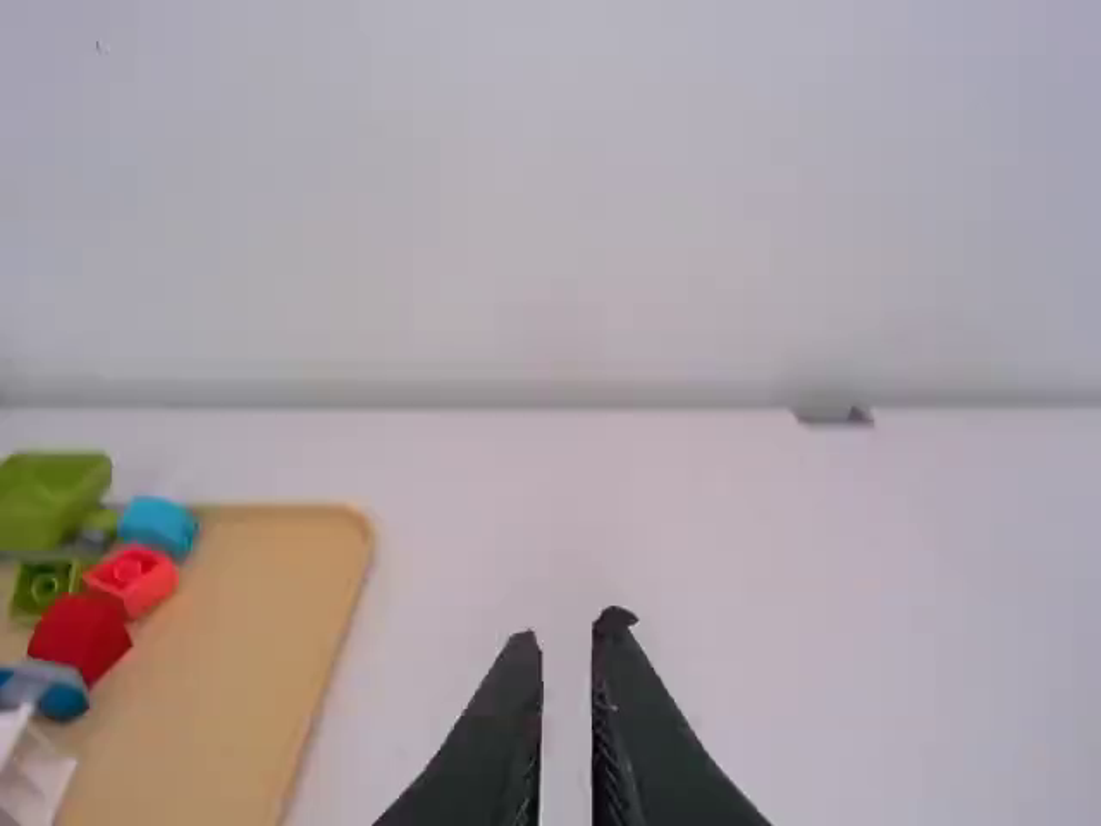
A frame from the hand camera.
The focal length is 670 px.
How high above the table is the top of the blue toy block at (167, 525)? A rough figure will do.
3 cm
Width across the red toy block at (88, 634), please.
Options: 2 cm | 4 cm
4 cm
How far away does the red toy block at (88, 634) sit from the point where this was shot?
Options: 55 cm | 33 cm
33 cm
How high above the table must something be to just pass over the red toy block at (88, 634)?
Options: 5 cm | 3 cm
3 cm
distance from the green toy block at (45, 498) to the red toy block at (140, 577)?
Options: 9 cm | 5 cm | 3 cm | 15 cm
9 cm
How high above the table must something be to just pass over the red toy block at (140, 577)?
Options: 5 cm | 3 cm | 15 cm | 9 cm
3 cm
